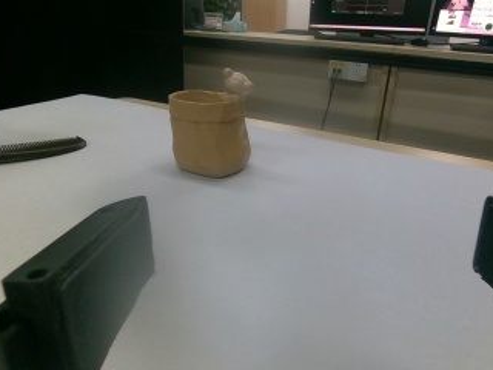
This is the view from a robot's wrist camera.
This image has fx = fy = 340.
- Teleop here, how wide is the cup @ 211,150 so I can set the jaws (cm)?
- I'd put it at 7.5 cm.
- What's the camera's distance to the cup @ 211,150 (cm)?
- The camera is 33.8 cm from the cup @ 211,150.
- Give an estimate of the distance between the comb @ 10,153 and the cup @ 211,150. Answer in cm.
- Somewhere around 23.1 cm.
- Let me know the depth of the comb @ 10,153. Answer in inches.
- It's about 14.4 in away.
